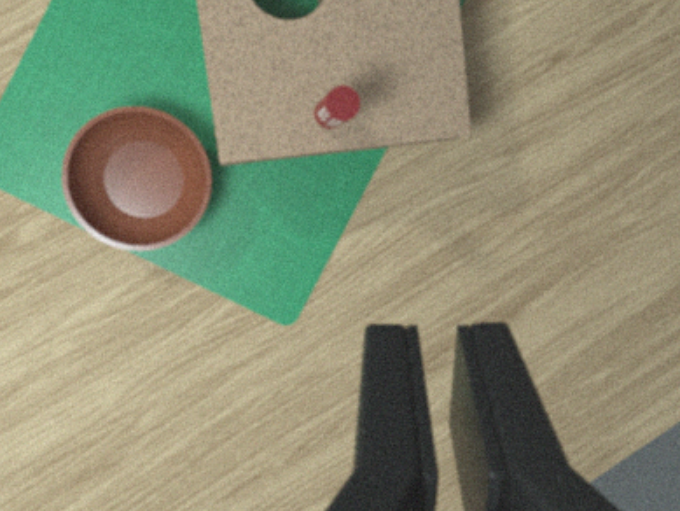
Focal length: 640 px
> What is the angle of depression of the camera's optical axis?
79°.
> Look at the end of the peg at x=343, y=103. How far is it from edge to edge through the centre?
20 mm.
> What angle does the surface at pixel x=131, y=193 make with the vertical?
90°.
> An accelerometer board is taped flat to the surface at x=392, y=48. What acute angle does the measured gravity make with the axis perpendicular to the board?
0°.
